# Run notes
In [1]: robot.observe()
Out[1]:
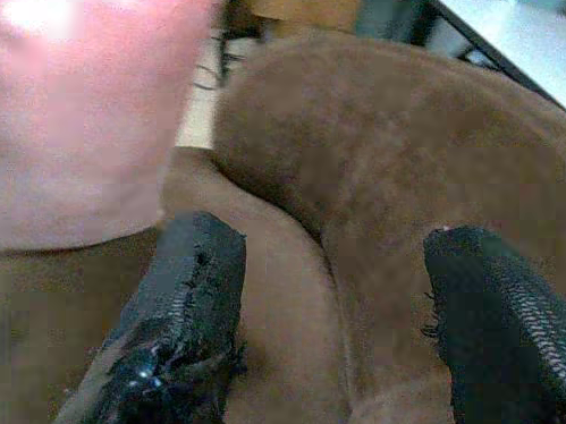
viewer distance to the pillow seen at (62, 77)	13.7in
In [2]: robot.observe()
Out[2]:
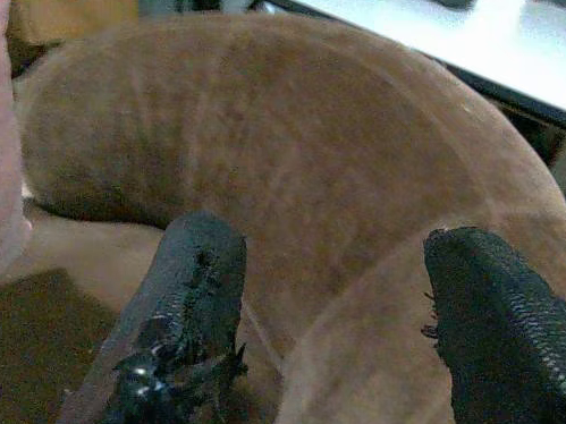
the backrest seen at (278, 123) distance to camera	22.8in
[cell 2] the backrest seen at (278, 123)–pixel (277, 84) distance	2.2in
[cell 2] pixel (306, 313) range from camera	19.6in
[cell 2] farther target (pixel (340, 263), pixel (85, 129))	pixel (85, 129)
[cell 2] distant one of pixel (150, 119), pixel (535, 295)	pixel (150, 119)
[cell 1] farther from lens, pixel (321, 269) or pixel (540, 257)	pixel (321, 269)
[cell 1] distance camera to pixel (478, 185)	21.3in
